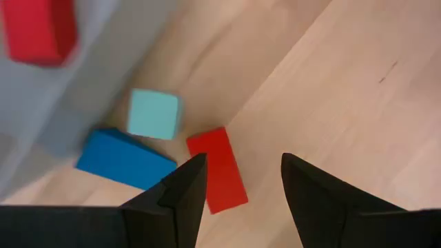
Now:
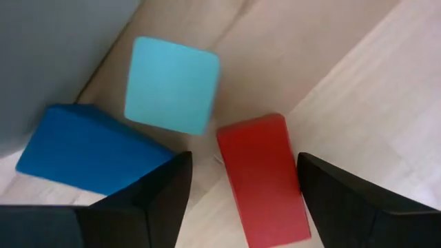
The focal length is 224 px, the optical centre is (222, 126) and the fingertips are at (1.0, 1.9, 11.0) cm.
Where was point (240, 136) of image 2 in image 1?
[198, 140]
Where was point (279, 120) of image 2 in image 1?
[222, 130]
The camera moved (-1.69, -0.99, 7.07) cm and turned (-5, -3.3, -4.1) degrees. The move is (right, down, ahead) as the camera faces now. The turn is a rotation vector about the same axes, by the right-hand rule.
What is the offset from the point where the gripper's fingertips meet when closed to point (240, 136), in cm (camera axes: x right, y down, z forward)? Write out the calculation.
Same point in image 1: (198, 140)
Lens distortion: small
Without the rotation = (198, 140) rotated by (5, 3.3, 4.1) degrees = (211, 119)
Parallax in x = 211 - 240 = -29 px
Pixels from centre = 211 - 222 = -11 px
Depth = (focal length * move right - pixels from centre * move ahead) / parallax = (224 * (-1.69) - (-11) * 7.07) / (-29) = (-378.56 - (-77.77)) / (-29) = -300.79 / (-29) = 10.4 cm
Right of the camera = (x - centre x) * depth / focal length = (240 - 222) * 10.4 / 224 = 0.8 cm
Down from the camera = (y - centre y) * depth / focal length = (136 - 126) * 10.4 / 224 = 0.5 cm
From the fingertips = (right, down, depth) - fingertips = (0.8, 0.5, 10.4) - (1.0, 1.9, 11.0) = (-0.2, -1.4, -0.6) cm
If I closed now, would that point be between the fingertips? maybe
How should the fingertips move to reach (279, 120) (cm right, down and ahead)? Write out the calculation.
Same point in image 1: (222, 130)
Lens distortion: small
Without the rotation = (222, 130) rotated by (5, 3.3, 4.1) degrees = (235, 111)
Parallax in x = 235 - 279 = -44 px
Pixels from centre = 235 - 222 = 13 px
Depth = (focal length * move right - pixels from centre * move ahead) / parallax = (224 * (-1.69) - 13 * 7.07) / (-44) = (-378.56 - 91.91) / (-44) = -470.47 / (-44) = 10.7 cm
Right of the camera = (x - centre x) * depth / focal length = (279 - 222) * 10.7 / 224 = 2.7 cm
Down from the camera = (y - centre y) * depth / focal length = (120 - 126) * 10.7 / 224 = -0.3 cm
From the fingertips = (right, down, depth) - fingertips = (2.7, -0.3, 10.7) - (1.0, 1.9, 11.0) = (1.7, -2.2, -0.3) cm
If I closed now, would that point be between the fingertips? no
